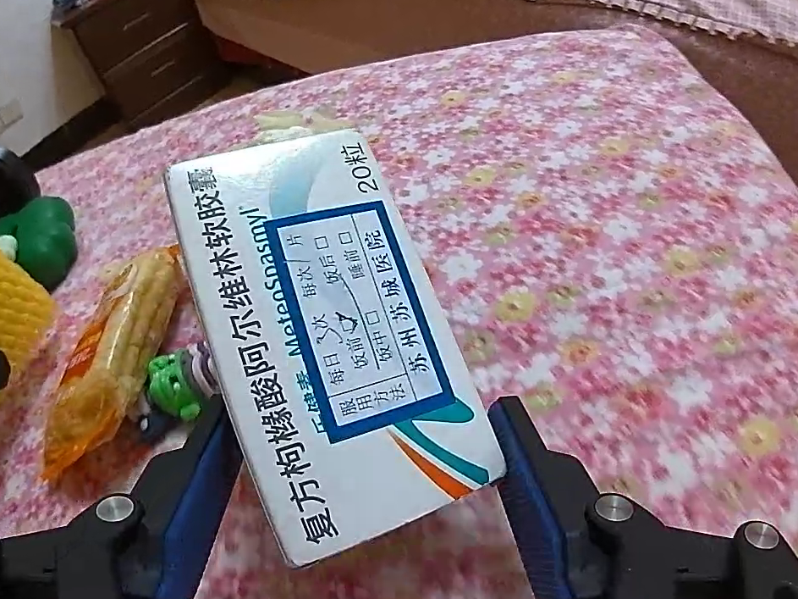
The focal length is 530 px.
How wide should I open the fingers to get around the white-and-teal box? Probably around 1.8 inches.
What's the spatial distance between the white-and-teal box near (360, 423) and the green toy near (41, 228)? Somewhere around 9.7 inches.
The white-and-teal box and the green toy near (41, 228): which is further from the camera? the green toy
